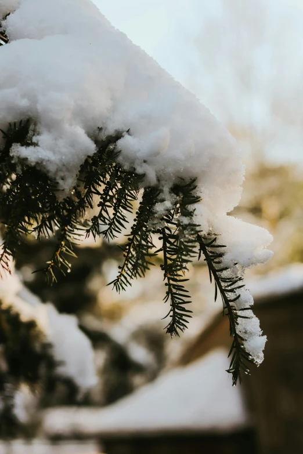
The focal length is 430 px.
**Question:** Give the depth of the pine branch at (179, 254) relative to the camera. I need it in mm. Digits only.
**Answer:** 414

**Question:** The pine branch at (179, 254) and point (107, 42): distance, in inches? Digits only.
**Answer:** 9.5

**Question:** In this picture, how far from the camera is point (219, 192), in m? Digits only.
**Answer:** 0.433

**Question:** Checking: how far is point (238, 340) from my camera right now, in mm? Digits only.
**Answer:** 425

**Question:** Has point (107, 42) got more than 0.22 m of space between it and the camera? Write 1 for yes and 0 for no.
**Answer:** 1

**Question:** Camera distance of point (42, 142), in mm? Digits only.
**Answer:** 420

